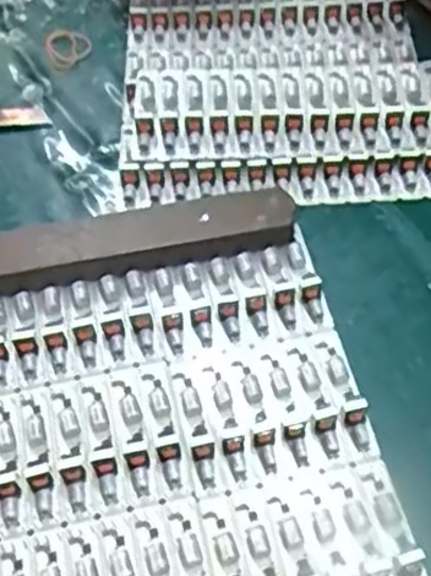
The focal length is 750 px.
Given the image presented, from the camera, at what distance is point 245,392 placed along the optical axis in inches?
14.51

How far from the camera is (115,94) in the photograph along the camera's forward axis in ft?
1.69

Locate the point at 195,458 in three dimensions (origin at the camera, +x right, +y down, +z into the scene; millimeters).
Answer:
(-9, 80, 346)

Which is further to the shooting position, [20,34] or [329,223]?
[20,34]

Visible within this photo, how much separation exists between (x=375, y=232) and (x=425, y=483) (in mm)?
154

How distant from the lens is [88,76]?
529 millimetres

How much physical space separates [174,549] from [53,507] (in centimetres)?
5.9

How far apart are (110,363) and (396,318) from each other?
151 mm

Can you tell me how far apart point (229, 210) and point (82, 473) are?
16.9 cm

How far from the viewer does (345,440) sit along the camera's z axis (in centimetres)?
35.0

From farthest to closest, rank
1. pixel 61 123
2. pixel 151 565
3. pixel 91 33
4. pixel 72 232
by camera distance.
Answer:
pixel 91 33, pixel 61 123, pixel 72 232, pixel 151 565

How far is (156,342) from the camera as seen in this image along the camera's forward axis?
1.276 ft

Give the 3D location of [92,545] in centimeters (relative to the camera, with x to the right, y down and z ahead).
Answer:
(-5.5, 11.4, 32.7)

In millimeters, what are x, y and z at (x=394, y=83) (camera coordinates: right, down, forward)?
(112, -126, 481)

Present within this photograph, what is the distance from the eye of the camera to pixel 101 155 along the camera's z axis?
48.3 cm

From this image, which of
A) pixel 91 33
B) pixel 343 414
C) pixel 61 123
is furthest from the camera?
pixel 91 33

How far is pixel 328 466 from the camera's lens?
34.5 centimetres

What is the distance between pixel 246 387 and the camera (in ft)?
1.21

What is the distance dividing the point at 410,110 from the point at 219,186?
12.5 cm

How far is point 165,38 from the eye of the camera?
54.1 centimetres

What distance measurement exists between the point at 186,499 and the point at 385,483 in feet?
0.30

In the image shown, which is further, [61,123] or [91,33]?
[91,33]

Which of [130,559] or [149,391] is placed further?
[149,391]
